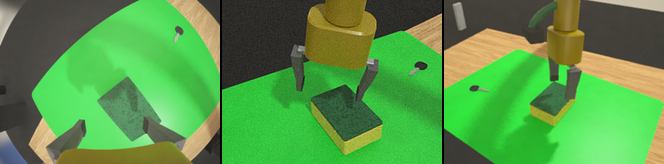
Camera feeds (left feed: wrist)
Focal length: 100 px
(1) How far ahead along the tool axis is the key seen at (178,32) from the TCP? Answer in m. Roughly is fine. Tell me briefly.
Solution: 0.06 meters more.
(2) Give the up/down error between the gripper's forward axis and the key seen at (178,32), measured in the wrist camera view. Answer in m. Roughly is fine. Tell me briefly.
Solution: Jog 0.19 meters up.
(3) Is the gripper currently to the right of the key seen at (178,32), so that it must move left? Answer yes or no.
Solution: no
